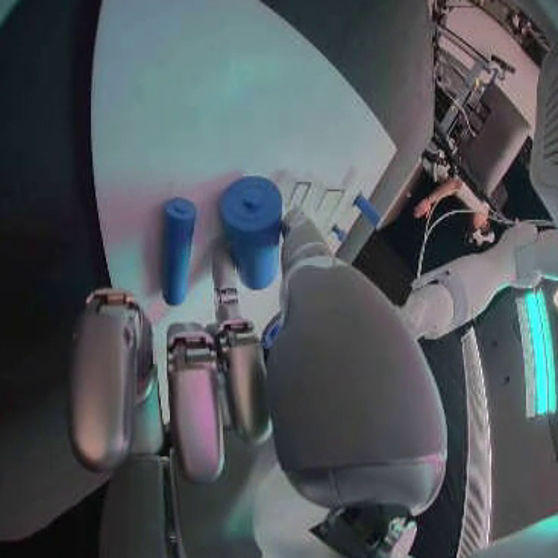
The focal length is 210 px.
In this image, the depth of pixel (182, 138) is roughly 73 mm.
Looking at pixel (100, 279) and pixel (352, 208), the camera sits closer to pixel (100, 279).
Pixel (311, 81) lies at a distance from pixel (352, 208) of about 222 mm.
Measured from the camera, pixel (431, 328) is 322 mm away.
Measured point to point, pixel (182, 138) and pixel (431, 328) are 428 mm apart.
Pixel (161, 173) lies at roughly 75 mm from the camera.
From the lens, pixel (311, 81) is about 100 mm away.
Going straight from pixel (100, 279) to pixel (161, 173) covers 51 mm.
